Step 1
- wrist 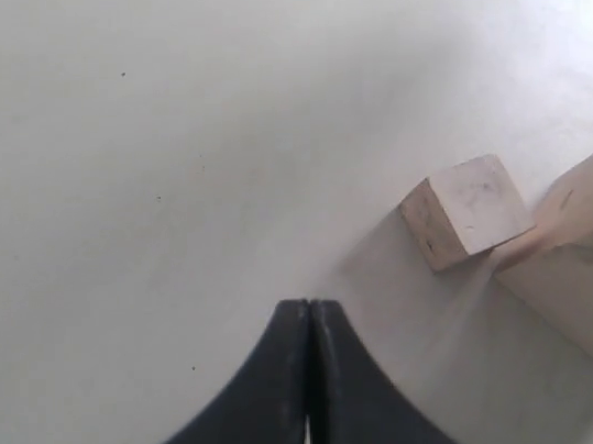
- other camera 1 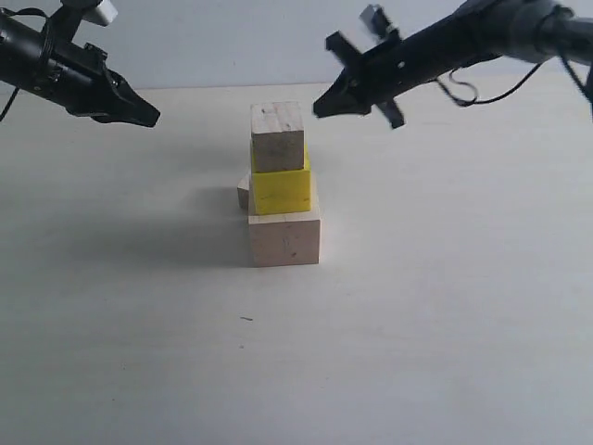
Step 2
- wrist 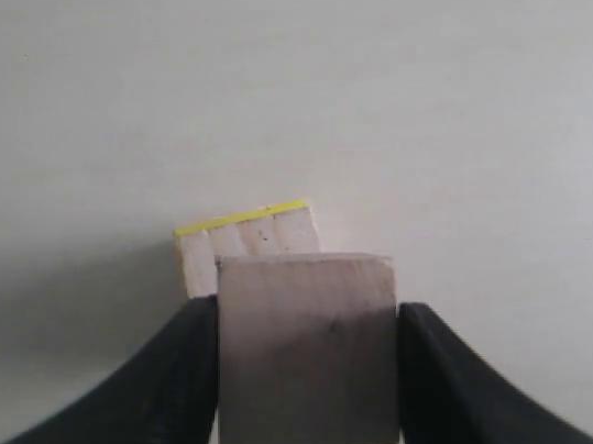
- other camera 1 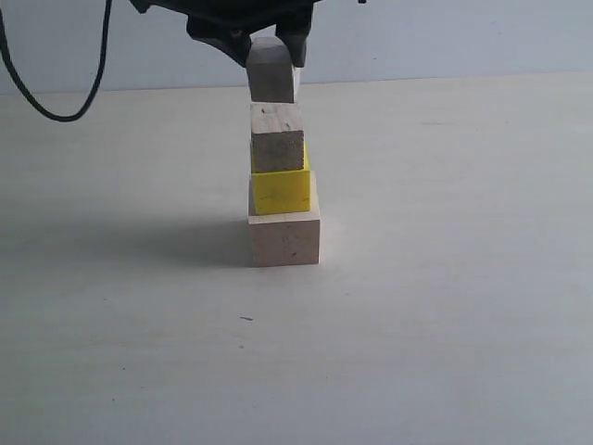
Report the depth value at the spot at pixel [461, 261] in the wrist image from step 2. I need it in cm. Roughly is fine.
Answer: 39 centimeters
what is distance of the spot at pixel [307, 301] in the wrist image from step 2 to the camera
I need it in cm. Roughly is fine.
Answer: 12 centimeters
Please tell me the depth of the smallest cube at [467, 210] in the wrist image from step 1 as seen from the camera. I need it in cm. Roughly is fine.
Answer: 24 centimeters
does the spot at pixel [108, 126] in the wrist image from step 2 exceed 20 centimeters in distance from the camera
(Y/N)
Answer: Y
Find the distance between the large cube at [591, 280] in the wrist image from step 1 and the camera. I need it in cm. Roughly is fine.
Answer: 22 centimeters
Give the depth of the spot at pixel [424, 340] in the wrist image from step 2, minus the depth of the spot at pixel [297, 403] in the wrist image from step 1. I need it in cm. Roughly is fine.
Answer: 2 centimeters
